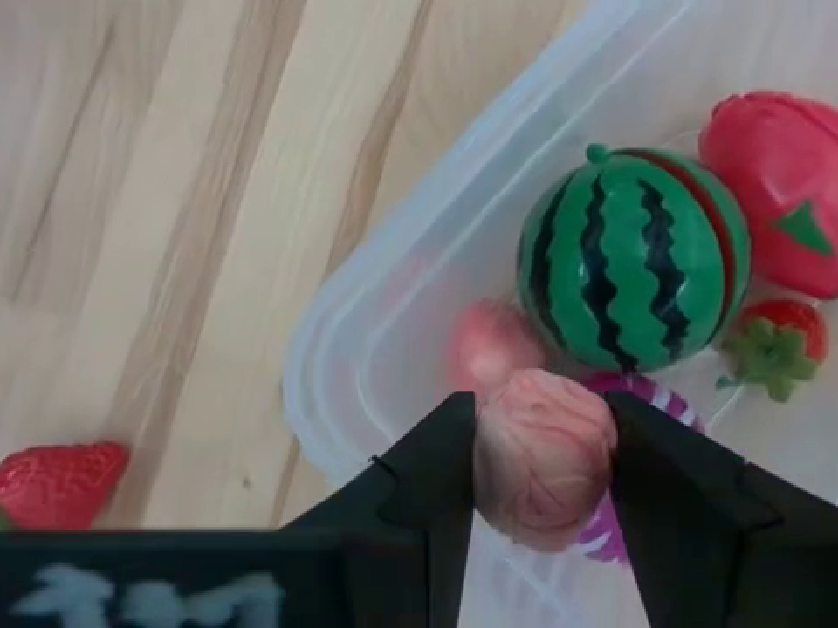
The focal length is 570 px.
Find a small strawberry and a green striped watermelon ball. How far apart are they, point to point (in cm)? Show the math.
Small strawberry: at (774, 346), depth ≈ 17.1 cm
Green striped watermelon ball: at (634, 238), depth ≈ 13.4 cm
Offset in the image plane ≈ 5.9 cm
Depth offset = 17.1 - 13.4 = 3.7 cm
Distance = √(offset in the image plane² + depth offset²) = √(5.9² + 3.7²) = 7.0 cm
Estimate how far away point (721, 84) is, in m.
0.200
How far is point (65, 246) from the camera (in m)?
0.208
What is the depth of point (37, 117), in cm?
21.3
